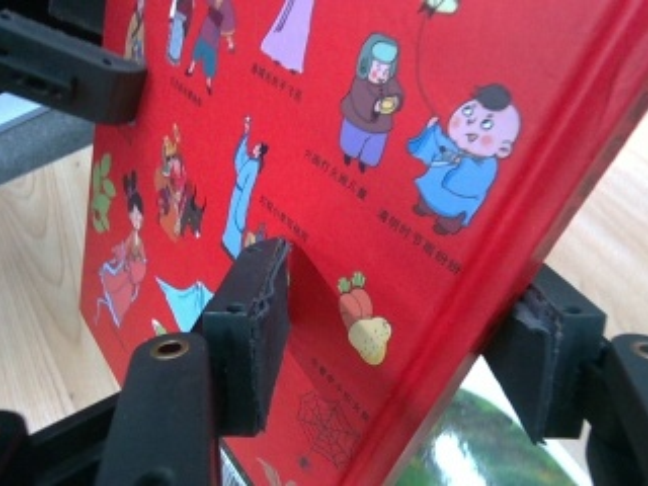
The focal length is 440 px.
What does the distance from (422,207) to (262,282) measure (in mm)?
31

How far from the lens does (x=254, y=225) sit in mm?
106

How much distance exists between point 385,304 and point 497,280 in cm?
2.1

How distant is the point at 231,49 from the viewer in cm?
10.1

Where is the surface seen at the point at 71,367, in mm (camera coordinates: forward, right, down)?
(225, -126, 63)

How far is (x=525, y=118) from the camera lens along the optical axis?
5.9cm

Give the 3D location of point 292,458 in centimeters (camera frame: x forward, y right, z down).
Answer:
(11.2, -0.8, 5.5)

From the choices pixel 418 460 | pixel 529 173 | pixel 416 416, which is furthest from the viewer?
pixel 418 460

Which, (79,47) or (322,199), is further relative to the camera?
(79,47)

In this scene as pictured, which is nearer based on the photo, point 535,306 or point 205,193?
point 535,306

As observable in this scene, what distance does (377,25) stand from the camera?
7.4 cm

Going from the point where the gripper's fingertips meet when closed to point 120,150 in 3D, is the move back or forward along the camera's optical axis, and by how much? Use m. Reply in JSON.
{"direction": "forward", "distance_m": 0.062}

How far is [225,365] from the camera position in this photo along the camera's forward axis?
0.071m

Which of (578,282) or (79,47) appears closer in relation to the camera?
(79,47)

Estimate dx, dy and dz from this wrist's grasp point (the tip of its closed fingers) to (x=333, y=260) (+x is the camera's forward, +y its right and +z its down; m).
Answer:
(-0.024, -0.012, -0.003)

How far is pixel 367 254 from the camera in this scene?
8.1cm

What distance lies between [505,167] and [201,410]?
52 millimetres

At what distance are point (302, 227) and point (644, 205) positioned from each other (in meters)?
0.248

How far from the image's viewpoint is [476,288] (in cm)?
6.9

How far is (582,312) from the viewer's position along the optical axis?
6.7 centimetres

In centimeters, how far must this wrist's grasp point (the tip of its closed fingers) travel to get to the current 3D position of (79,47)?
11.2

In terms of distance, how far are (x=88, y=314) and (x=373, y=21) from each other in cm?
21.5

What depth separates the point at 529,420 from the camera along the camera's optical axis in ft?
0.238

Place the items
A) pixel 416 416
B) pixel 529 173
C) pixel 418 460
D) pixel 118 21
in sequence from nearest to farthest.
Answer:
pixel 529 173 < pixel 416 416 < pixel 118 21 < pixel 418 460

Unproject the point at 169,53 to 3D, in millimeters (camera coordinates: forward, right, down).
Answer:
(139, -48, -59)

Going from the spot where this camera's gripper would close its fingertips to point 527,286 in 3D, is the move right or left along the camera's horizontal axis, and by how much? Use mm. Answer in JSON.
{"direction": "right", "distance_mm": 22}

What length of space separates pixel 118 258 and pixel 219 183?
0.323ft
